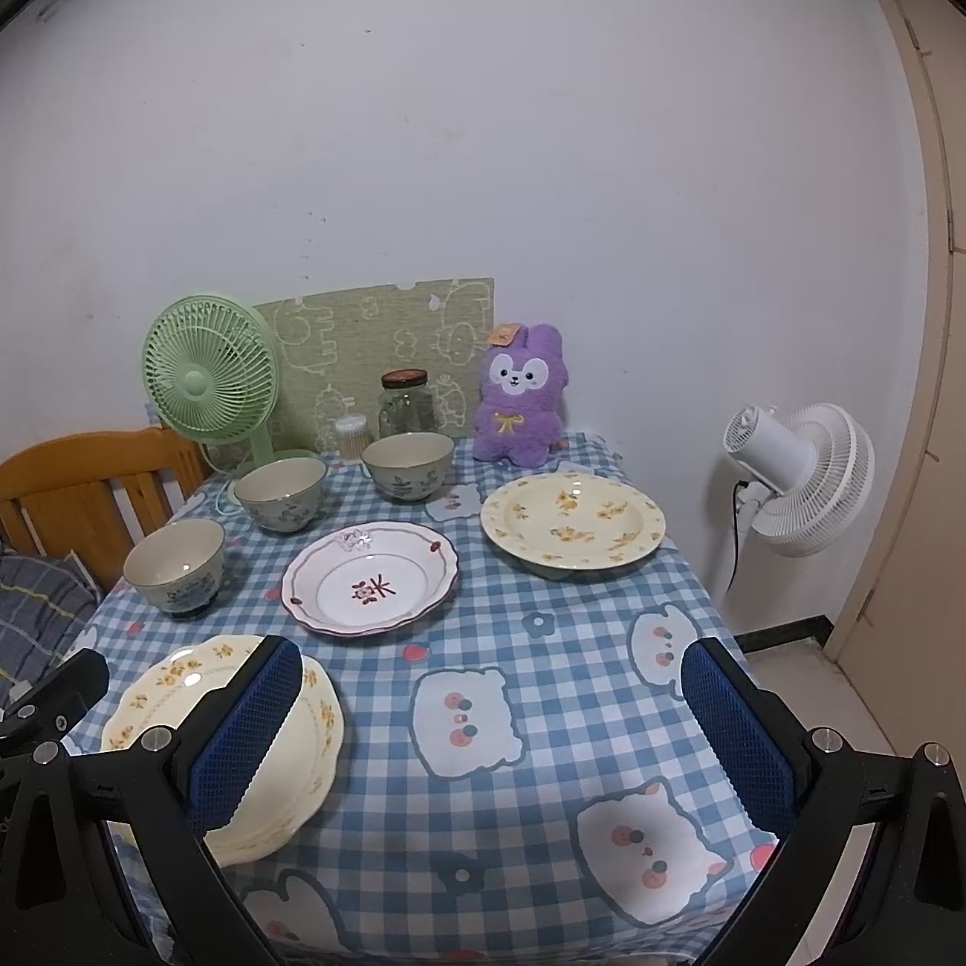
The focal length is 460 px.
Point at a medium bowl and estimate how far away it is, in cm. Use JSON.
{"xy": [405, 478], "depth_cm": 54.8}
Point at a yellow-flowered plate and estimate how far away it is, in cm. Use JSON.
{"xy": [558, 521], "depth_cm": 53.7}
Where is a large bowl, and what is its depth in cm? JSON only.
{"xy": [174, 565], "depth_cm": 42.1}
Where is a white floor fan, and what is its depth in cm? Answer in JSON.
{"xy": [810, 461], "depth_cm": 62.5}
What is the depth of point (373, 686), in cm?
33.9
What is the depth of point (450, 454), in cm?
57.5
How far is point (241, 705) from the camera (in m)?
0.078
